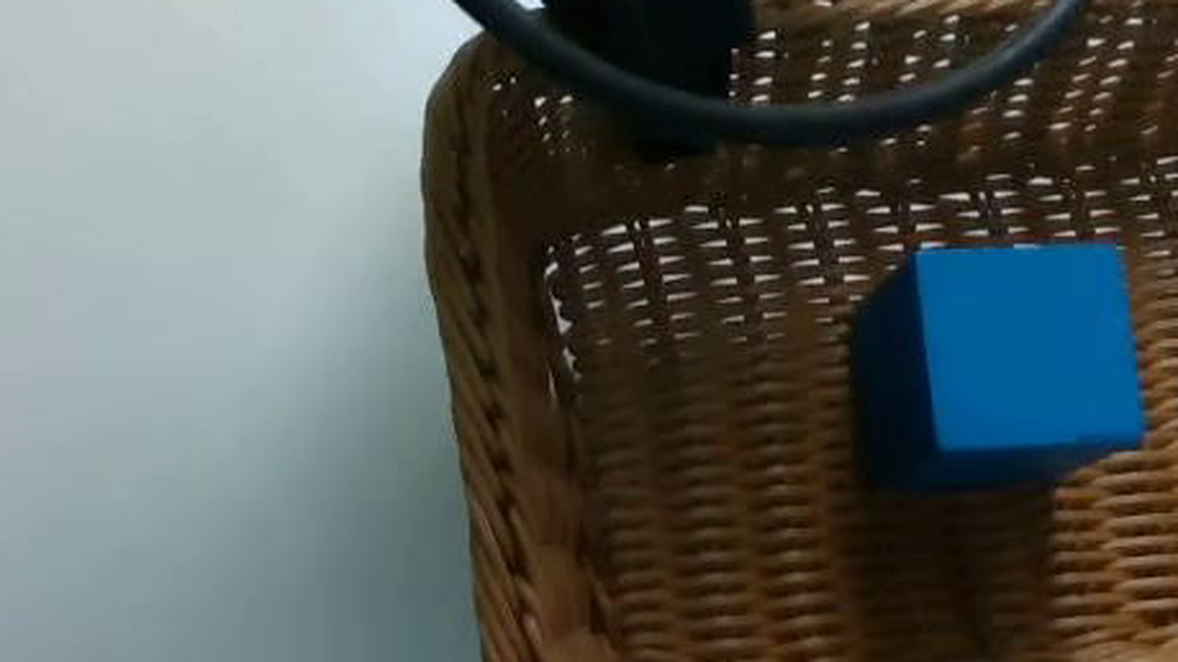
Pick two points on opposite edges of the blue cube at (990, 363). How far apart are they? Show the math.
Real size ≈ 7.3 cm
Opposite edges: (856, 380), (1136, 346)
Size in the image = √((1136 − 856)² + (380 − 346)²) = 282 px
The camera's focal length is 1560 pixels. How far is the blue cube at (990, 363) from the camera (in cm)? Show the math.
Distance = focal length × real size ÷ size in the image = 1560 × 7.3 ÷ 282 = 40.4 cm
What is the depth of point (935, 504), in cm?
43.5
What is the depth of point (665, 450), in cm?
43.5
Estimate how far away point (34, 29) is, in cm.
47.3
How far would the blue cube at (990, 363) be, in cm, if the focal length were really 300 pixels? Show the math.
Distance = focal length × real size ÷ size in the image = 300 × 7.3 ÷ 282 = 7.8 cm
